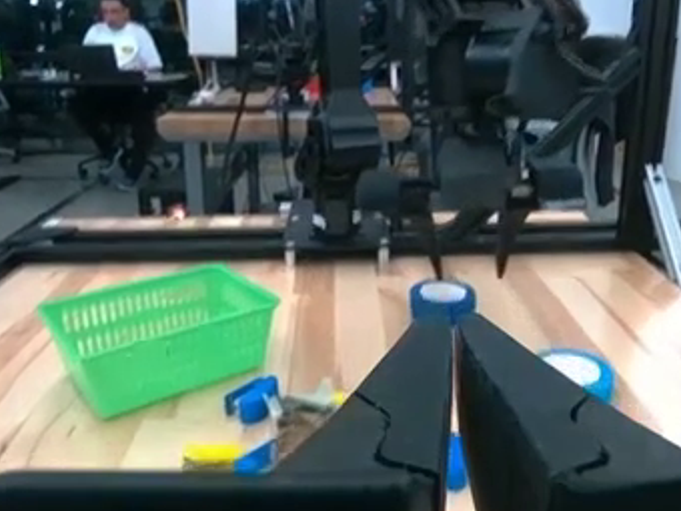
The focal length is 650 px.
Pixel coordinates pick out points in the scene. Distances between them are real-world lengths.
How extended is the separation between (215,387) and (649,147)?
55.1cm

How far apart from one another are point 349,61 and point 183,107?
149.7 cm

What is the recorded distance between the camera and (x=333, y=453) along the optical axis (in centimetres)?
6.2

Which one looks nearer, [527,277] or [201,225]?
[527,277]

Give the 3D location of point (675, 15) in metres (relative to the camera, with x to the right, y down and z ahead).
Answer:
(0.372, -0.267, 0.678)

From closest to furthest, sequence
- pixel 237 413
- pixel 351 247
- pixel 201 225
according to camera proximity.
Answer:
pixel 237 413
pixel 351 247
pixel 201 225

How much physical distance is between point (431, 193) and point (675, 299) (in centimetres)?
28.8

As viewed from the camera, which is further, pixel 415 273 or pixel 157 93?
pixel 157 93

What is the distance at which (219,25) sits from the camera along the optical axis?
213.5 cm

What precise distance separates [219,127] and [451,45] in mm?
1531

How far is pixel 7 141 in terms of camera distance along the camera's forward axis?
15.678 feet

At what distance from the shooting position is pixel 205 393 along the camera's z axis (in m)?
0.490

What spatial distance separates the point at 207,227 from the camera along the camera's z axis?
0.860 meters

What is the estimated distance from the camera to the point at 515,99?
17.57 inches

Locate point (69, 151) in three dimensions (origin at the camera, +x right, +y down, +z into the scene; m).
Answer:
(-1.974, -0.766, 4.879)

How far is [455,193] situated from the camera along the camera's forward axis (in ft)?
1.620

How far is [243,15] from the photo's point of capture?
2.183 m

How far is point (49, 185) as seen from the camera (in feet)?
14.838

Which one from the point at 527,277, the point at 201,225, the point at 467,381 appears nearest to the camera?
the point at 467,381

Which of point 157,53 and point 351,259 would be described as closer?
point 351,259

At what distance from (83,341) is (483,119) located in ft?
1.159

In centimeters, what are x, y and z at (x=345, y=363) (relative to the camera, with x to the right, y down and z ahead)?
(0.5, 8.6, 52.7)

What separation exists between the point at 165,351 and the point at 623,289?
45.5cm
